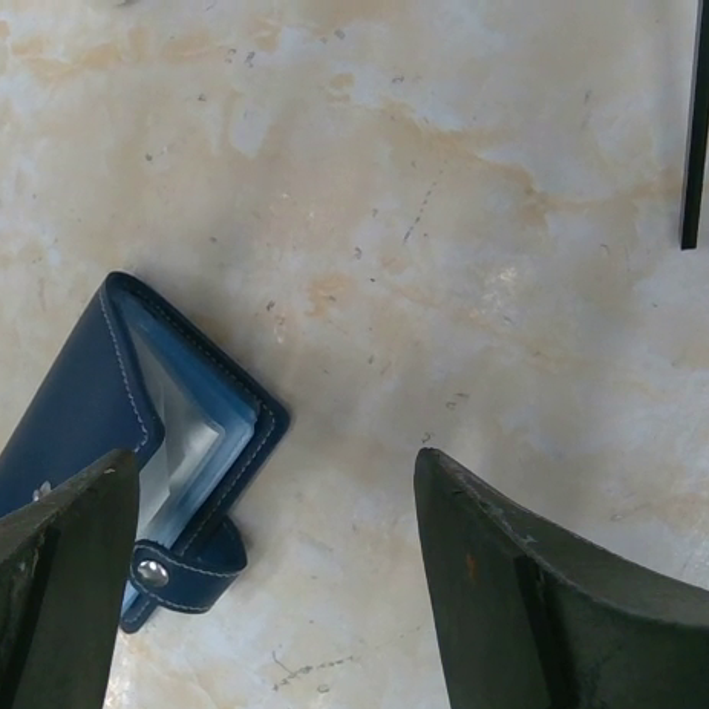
Q: Fingertips to the navy-blue stitched folding card holder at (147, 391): how far, in millimetres? No need to be exact. Answer in a sentence.
A: The straight-line distance between the gripper tips and the navy-blue stitched folding card holder is 57 mm.
